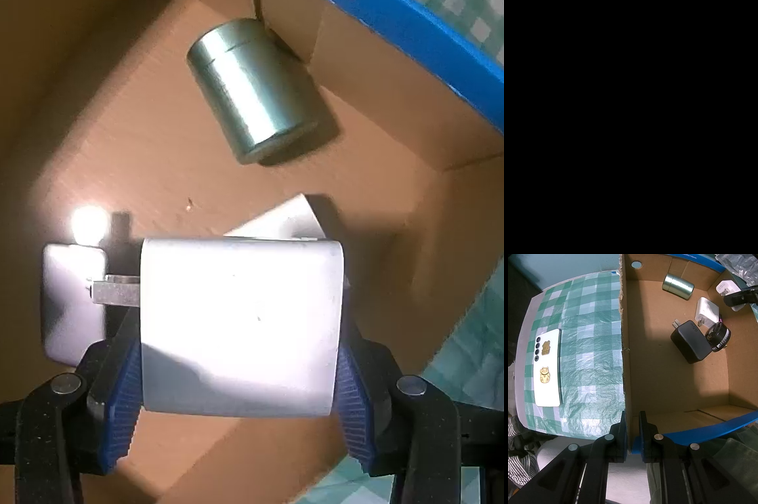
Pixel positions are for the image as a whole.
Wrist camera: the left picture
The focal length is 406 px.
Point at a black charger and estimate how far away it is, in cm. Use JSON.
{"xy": [71, 299], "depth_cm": 18.4}
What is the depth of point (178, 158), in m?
0.22
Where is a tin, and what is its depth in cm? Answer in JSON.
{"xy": [255, 100], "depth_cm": 17.5}
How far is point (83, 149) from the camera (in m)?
0.22
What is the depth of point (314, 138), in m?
0.21
